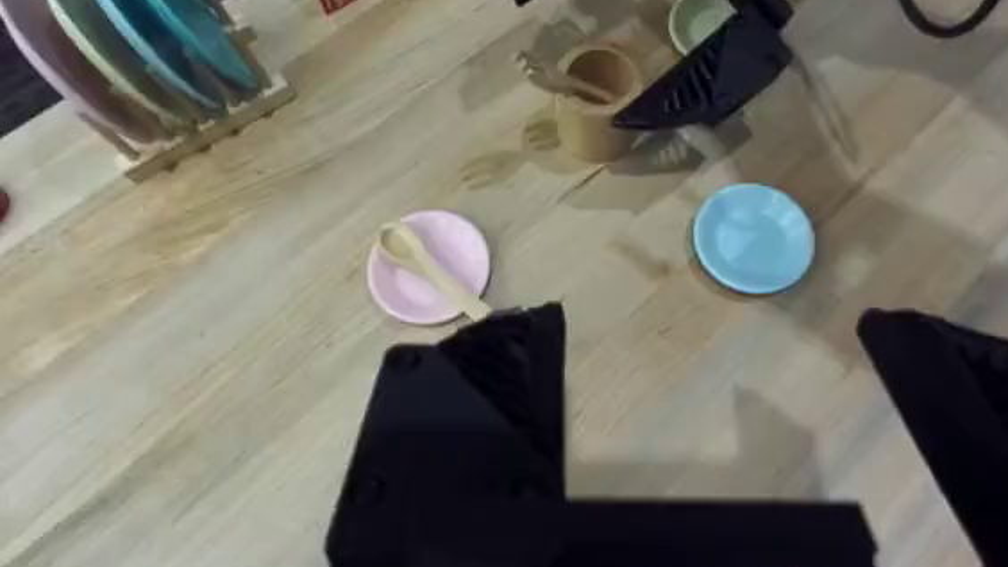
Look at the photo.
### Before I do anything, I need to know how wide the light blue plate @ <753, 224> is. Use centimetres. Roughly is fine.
Just about 8cm.

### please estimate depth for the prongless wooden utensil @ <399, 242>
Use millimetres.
I'd say 424mm.

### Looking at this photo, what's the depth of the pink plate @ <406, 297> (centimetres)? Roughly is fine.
Looks like 42cm.

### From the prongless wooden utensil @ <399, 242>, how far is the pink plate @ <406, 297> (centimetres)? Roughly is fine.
roughly 4cm

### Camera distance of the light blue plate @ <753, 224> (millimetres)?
Its depth is about 440mm.

